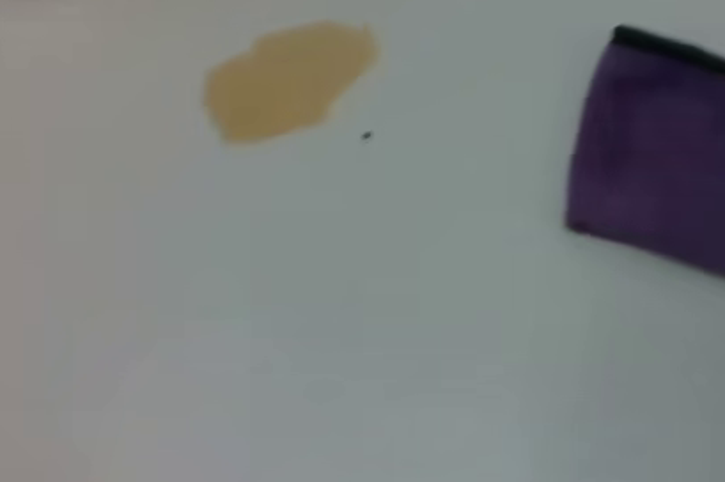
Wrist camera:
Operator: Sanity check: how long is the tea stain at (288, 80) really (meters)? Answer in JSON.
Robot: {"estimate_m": 0.088}
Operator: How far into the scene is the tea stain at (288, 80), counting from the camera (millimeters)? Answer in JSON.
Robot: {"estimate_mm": 530}
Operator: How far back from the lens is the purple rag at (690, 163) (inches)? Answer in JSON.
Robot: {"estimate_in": 19.9}
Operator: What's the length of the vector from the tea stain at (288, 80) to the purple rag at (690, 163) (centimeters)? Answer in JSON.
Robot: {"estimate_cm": 19.9}
